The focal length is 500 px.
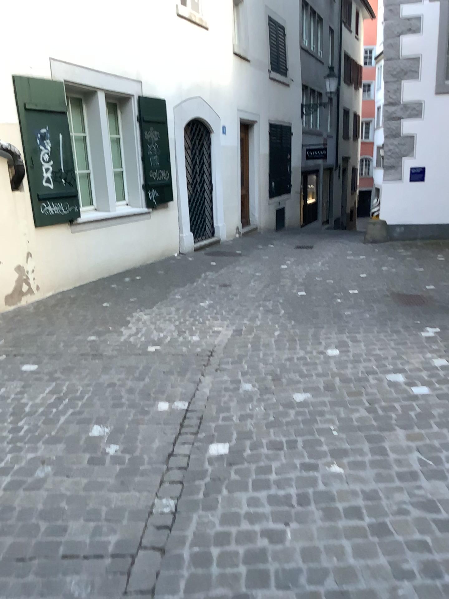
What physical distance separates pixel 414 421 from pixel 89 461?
172 cm

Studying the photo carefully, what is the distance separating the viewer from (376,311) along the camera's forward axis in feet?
15.7

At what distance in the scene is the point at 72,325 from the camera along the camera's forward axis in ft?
15.7

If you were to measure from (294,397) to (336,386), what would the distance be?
12.1 inches

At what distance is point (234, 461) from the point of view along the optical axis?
247cm

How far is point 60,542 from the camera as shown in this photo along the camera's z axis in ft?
6.38

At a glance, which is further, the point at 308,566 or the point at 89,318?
the point at 89,318

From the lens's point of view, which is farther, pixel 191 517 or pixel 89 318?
pixel 89 318

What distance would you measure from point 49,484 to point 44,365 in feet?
5.33

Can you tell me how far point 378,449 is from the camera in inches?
95.4

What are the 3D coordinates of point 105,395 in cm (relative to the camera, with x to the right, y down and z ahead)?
(-78, 68, 329)

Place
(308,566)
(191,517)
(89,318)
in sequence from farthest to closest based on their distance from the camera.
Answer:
(89,318)
(191,517)
(308,566)

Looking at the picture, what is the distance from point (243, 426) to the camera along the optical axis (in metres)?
2.81

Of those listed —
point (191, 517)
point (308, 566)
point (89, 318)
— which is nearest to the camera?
point (308, 566)

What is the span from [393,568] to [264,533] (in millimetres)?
480

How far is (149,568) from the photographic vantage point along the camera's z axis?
5.93 feet

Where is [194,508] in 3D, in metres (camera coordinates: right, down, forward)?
(-0.13, 0.92, 2.13)

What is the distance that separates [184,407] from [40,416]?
875 millimetres

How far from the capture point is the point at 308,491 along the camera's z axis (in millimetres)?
2158

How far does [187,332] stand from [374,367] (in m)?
1.80

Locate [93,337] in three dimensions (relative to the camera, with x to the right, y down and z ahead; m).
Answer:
(-1.17, 0.39, 4.45)

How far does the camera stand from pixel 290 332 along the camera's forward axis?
4367mm
